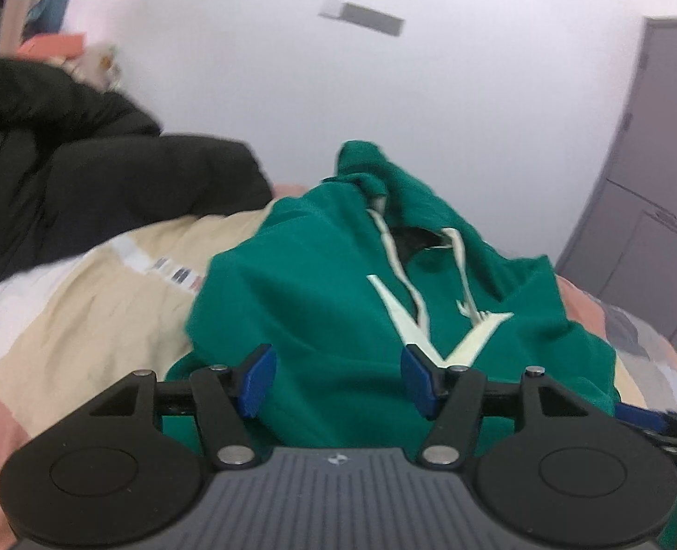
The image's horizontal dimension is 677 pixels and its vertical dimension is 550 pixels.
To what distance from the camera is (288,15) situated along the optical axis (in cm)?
116.1

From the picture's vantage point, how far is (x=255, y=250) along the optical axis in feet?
0.777

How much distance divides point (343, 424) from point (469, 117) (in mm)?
1539

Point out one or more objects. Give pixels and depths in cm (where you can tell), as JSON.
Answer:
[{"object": "grey door", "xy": [656, 202]}, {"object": "bed", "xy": [84, 267], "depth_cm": 24.9}, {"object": "plain white wall", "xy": [433, 94], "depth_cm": 131.9}]

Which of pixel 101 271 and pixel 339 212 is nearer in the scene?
pixel 101 271

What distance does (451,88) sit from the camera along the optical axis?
1.297m

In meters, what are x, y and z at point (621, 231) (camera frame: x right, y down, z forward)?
(1.359, -0.210, 1.236)

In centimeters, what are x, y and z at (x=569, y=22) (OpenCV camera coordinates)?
(111.1, -121.6, 102.9)

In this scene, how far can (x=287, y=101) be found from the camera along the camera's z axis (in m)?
1.362

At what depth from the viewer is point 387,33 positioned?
119.2 centimetres

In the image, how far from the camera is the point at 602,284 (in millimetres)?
1317

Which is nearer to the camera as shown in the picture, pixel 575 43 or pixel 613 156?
pixel 575 43

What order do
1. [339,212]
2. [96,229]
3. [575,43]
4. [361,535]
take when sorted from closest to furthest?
[361,535]
[96,229]
[339,212]
[575,43]

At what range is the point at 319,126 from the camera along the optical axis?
1416 millimetres

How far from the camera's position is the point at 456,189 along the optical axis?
152.7 centimetres

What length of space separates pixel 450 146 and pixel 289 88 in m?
0.758

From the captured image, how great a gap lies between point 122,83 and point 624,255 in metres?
2.566

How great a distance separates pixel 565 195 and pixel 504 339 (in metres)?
1.616
